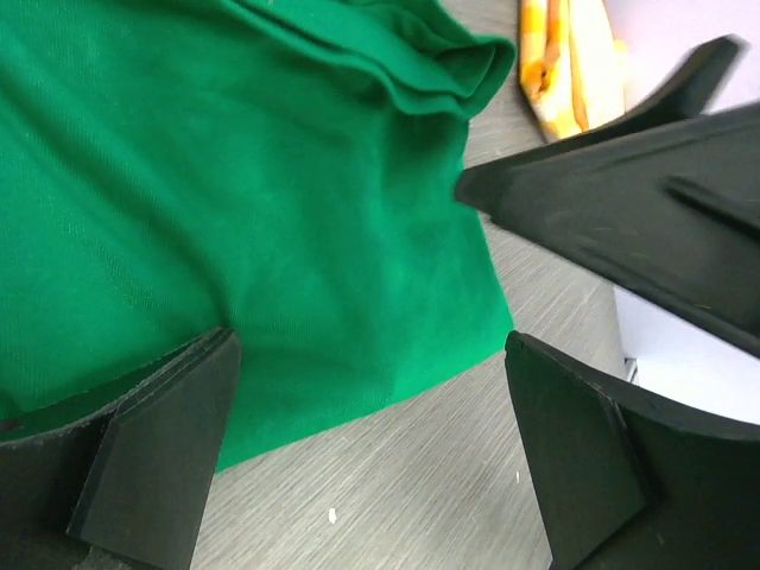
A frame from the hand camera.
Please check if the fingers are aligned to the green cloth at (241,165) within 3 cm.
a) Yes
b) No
b)
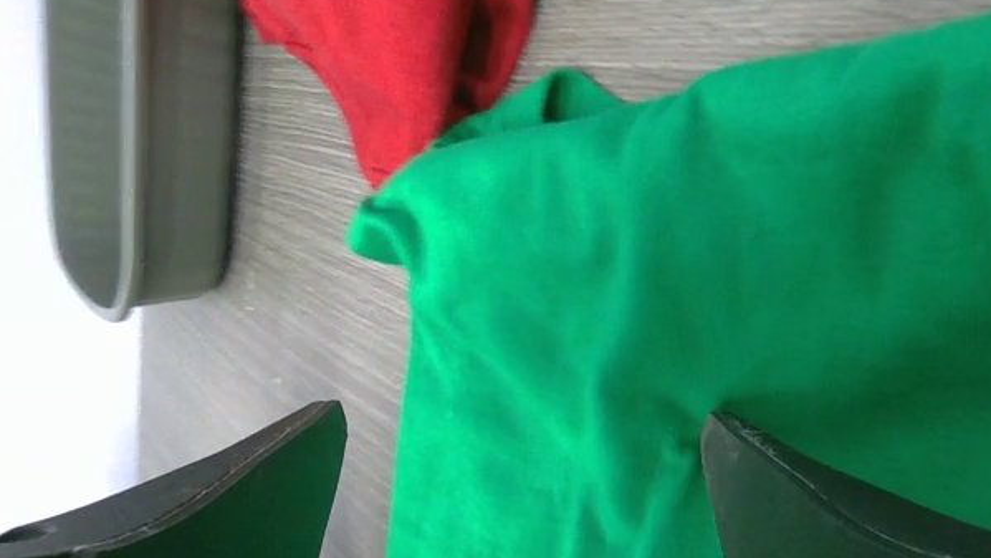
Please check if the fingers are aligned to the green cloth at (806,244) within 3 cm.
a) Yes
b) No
b)
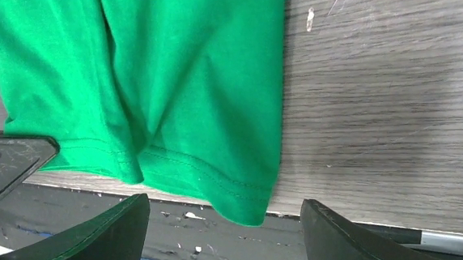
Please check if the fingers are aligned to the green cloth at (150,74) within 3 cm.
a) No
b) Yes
a)
